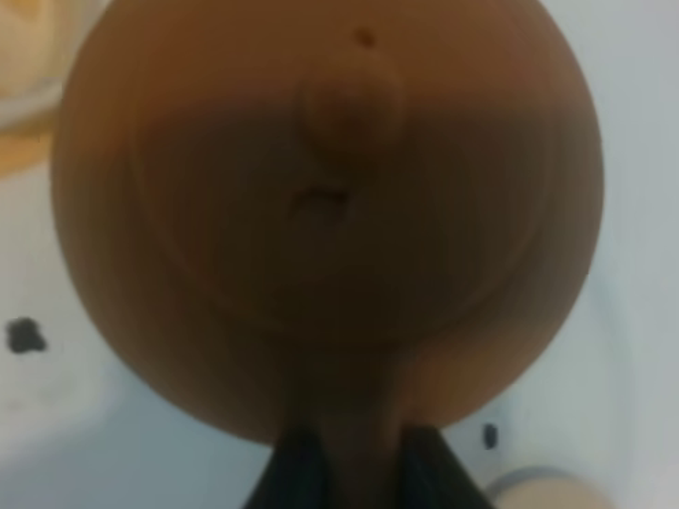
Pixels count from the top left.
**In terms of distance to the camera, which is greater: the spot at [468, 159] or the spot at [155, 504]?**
The spot at [155, 504]

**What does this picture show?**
A blurry close-up of a round brown lid-like object over a pale surface, with dark gripper fingers at the bottom edge.

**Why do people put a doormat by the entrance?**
To wipe dirt off shoes

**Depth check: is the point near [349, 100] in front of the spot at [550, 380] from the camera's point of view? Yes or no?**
Yes

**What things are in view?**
Round brown lid-like object, pale surface, dark spots, dark gripper fingers, partial round beige object, yellowish object in the corner

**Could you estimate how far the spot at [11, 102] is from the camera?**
6.2 inches

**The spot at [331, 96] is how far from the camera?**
4.8 inches

